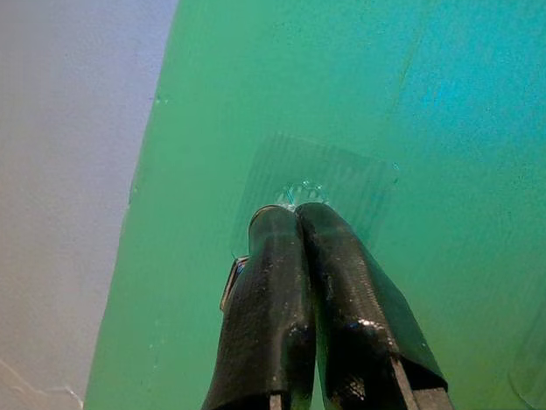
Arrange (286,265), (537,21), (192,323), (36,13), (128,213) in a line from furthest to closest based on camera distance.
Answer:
(36,13) → (128,213) → (192,323) → (537,21) → (286,265)

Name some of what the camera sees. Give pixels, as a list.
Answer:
- clear hook plate [313,181]
- keys [230,283]

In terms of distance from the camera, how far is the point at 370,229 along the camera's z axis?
123 mm

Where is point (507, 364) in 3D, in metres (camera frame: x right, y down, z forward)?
(0.068, 0.046, 0.103)

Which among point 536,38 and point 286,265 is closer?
point 286,265

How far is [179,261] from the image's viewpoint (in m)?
0.175

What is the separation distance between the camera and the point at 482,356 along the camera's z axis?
0.349 feet

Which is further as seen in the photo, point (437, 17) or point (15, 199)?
point (15, 199)

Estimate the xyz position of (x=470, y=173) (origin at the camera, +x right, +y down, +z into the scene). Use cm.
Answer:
(6.0, -0.9, 10.7)

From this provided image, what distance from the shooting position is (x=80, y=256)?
23.1 centimetres

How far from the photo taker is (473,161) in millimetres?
107

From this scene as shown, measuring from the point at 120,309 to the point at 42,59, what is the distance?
190mm

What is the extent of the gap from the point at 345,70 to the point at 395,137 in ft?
0.102

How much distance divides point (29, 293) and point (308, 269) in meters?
0.281

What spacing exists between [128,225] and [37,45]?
0.169 meters

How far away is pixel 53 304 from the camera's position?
0.250 meters

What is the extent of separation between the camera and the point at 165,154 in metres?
0.180

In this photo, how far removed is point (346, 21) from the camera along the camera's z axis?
126 millimetres
